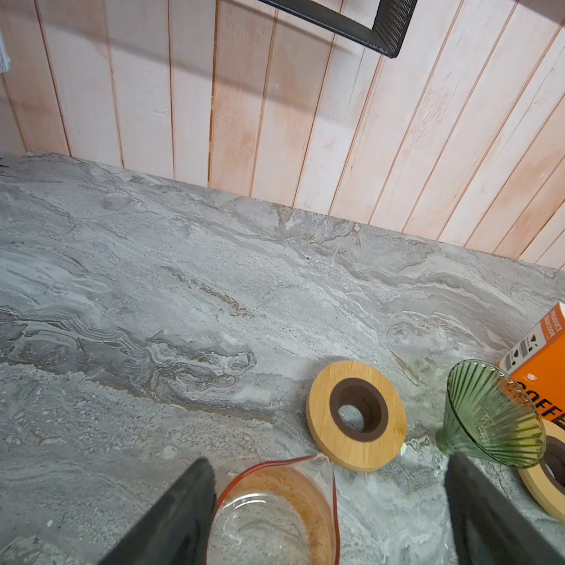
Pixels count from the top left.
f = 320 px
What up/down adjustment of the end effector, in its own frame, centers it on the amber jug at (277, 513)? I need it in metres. 0.175 m down.
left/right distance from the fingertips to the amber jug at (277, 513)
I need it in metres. 0.039 m to the left.
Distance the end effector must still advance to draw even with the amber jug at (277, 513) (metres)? About 0.091 m.
